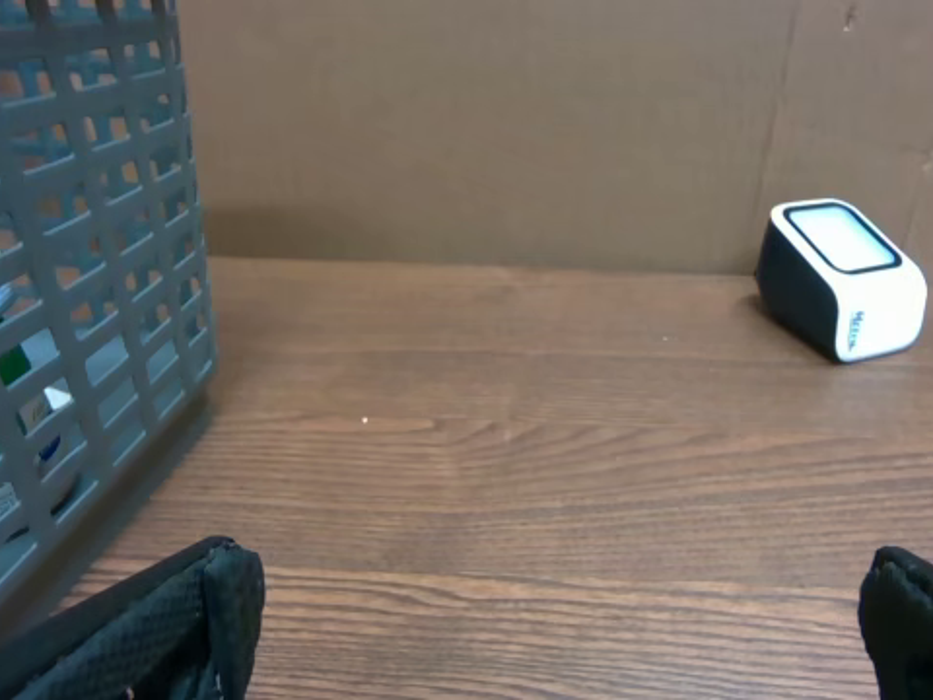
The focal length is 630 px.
In the end effector's own frame, reaching the grey basket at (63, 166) takes a move of 18.7 centimetres left, 3.1 centimetres up and 17.2 centimetres forward.
